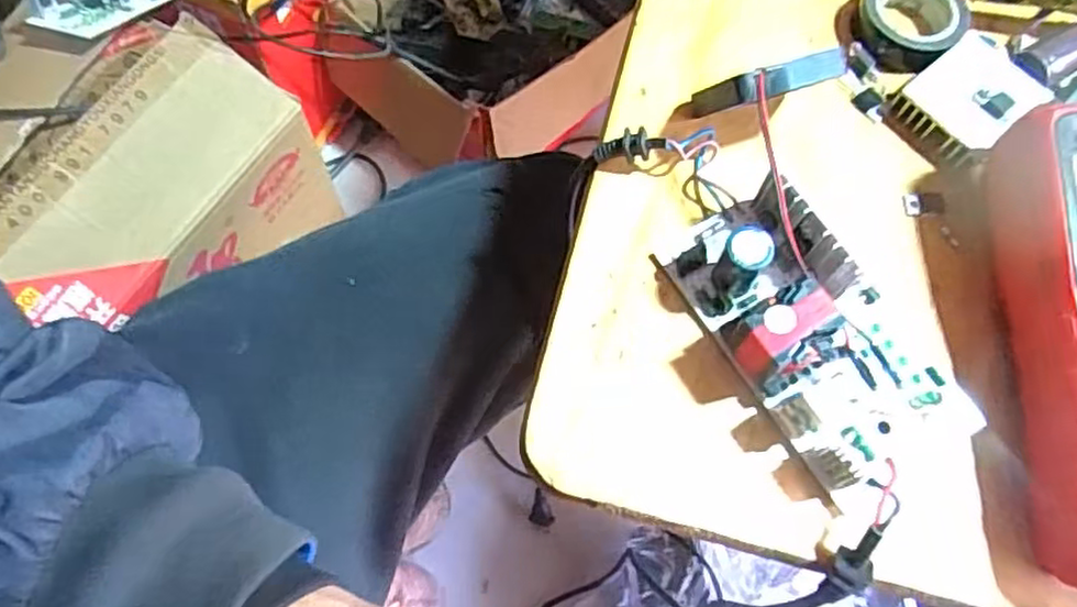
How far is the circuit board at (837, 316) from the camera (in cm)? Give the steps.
Endpoints: (693, 227), (884, 483)
Actual span ≈ 12.4 cm
Span in the image = √((884 - 693)² + (483 - 227)²) = 319 px
Focal length ≈ 750 px
Distance from the camera = focal length · actual span / span in the image = 750 · 12.4 / 319 = 29.2 cm
